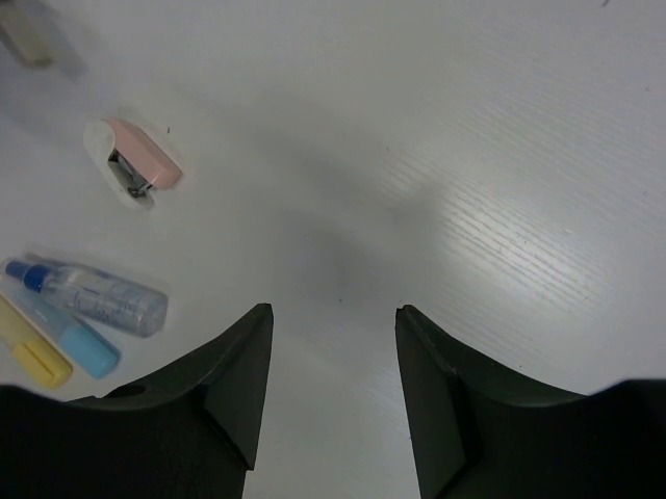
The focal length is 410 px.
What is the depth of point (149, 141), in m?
0.29
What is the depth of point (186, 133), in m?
0.30
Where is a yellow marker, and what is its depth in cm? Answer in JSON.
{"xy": [40, 359], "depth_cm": 33.0}
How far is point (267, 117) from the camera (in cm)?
28.3
